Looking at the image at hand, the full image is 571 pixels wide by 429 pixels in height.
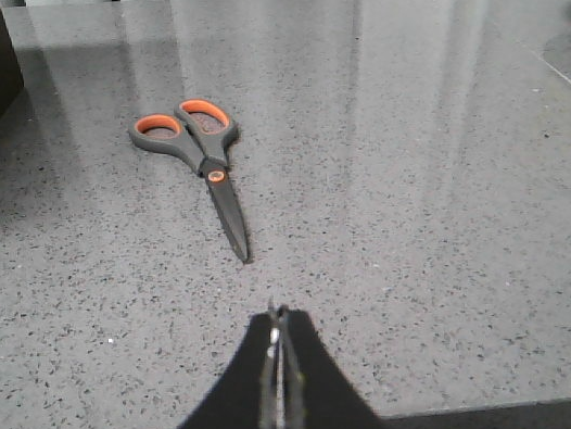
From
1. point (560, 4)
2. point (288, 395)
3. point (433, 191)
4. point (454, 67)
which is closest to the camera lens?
point (288, 395)

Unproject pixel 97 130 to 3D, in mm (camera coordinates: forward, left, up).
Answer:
(429, 152, 68)

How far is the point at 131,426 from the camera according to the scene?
22.6cm

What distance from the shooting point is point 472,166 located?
0.376m

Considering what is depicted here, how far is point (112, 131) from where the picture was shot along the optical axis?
0.428 m

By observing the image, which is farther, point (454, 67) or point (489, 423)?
point (454, 67)

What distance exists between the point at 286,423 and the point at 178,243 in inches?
9.35

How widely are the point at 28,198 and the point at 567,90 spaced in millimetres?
441

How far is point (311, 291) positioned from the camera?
285 millimetres

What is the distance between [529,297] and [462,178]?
0.356ft

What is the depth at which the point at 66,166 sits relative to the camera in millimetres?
387

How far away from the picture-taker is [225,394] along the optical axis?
8.1cm

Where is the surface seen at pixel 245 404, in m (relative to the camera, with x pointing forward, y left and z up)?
(0.078, 0.006, -0.027)

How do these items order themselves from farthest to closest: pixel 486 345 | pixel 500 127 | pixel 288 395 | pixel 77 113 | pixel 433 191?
1. pixel 77 113
2. pixel 500 127
3. pixel 433 191
4. pixel 486 345
5. pixel 288 395

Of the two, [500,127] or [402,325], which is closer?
[402,325]

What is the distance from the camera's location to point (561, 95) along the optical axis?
0.461 metres

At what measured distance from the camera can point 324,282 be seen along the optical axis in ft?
0.952

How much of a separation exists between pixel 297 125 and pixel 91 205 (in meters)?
0.172

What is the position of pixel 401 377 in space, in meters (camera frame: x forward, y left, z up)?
(0.242, -0.052, -0.073)

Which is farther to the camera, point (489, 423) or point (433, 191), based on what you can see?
point (433, 191)

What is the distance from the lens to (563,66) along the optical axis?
19.92 inches

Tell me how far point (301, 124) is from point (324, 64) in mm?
125

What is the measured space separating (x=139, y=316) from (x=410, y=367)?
0.136 m
